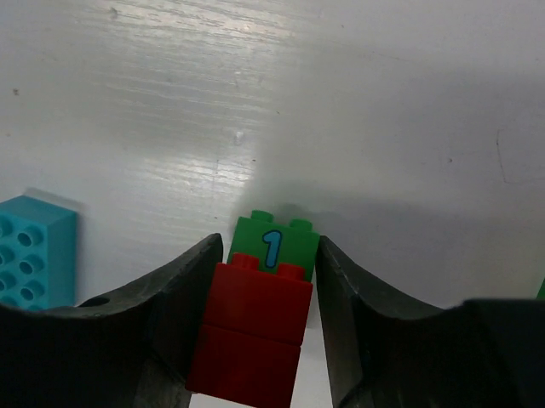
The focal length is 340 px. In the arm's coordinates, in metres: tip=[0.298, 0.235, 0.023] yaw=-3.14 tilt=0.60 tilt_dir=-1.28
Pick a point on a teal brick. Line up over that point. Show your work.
Teal brick: pixel (37, 229)
Going straight down, the gripper lands at: (267, 243)
Offset right in the image ≈ -0.109 m
Offset up in the image ≈ 0.002 m
Image right, in the arm's axes = (cos(yaw), sin(yaw)) = (cos(-3.14), sin(-3.14)) = (-1.000, -0.002)
Image up, in the arm's axes = (-sin(yaw), cos(yaw)) = (0.002, -1.000)
Move = offset right * image right + offset up * image up = -0.109 * (-1.000, -0.002) + 0.002 * (0.002, -1.000) = (0.109, -0.002) m
New position = tip + move = (0.298, 0.235) + (0.109, -0.002) = (0.407, 0.233) m
Length of the move = sqrt(0.109^2 + (-0.002)^2) = 0.109 m
Lined up before the move (within 0.02 m)? 0.109 >= 0.02, so no
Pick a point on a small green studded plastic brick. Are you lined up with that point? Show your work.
Small green studded plastic brick: pixel (277, 244)
Going straight down, the gripper lands at: (267, 243)
Offset right in the image ≈ 0.008 m
Offset up in the image ≈ 0.007 m
Image right, in the arm's axes = (cos(yaw), sin(yaw)) = (cos(-3.14), sin(-3.14)) = (-1.000, -0.002)
Image up, in the arm's axes = (-sin(yaw), cos(yaw)) = (0.002, -1.000)
Move = offset right * image right + offset up * image up = 0.008 * (-1.000, -0.002) + 0.007 * (0.002, -1.000) = (-0.008, -0.007) m
New position = tip + move = (0.298, 0.235) + (-0.008, -0.007) = (0.290, 0.228) m
Length of the move = sqrt((-0.008)^2 + (-0.007)^2) = 0.011 m
Lined up (within 0.02 m)? 0.011 < 0.02, so yes
